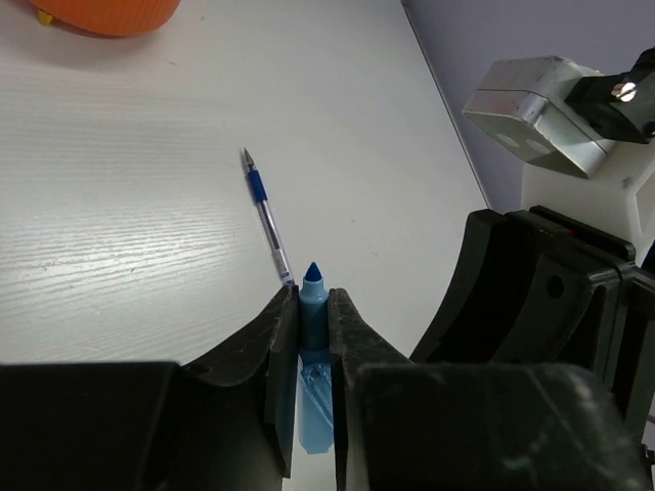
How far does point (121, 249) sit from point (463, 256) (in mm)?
226

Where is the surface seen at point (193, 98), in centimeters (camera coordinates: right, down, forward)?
(-12.2, -13.6, 35.5)

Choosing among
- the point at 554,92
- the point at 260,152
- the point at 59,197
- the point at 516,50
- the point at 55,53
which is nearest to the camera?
the point at 554,92

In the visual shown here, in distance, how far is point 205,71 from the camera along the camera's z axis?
1.228 feet

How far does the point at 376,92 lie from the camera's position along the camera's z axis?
54.4cm

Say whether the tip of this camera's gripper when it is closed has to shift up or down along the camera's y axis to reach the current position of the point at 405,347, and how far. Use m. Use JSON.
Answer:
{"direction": "down", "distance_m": 0.084}

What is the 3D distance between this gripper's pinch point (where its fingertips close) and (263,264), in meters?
0.201

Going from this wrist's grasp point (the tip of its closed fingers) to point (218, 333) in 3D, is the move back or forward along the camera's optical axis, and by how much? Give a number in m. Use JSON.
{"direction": "forward", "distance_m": 0.150}

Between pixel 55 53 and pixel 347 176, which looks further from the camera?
pixel 347 176

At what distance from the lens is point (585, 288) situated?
0.400 feet

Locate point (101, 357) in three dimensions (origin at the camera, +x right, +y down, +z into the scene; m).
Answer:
(-0.143, 0.066, 0.248)

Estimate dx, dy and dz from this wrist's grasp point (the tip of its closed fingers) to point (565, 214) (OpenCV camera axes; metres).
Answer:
(0.098, -0.031, 0.006)

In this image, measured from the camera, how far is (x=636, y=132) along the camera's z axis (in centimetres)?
12.2

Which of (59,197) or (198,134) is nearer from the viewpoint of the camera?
(59,197)

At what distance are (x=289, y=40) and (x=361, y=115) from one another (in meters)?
0.122

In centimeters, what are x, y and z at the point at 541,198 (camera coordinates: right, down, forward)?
(8.8, -2.2, 16.6)

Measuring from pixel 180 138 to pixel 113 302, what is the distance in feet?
0.486

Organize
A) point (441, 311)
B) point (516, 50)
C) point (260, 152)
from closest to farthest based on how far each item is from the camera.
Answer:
1. point (441, 311)
2. point (260, 152)
3. point (516, 50)

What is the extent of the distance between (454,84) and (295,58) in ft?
1.203

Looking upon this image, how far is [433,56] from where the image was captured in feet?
2.392

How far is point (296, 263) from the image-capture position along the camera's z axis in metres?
0.366

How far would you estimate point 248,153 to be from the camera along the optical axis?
368 mm

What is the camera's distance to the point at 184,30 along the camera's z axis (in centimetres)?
37.5

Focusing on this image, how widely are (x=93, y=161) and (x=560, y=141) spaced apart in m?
0.291

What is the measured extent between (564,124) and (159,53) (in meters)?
0.342

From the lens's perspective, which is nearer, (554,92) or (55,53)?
(554,92)

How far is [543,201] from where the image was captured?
0.541 ft
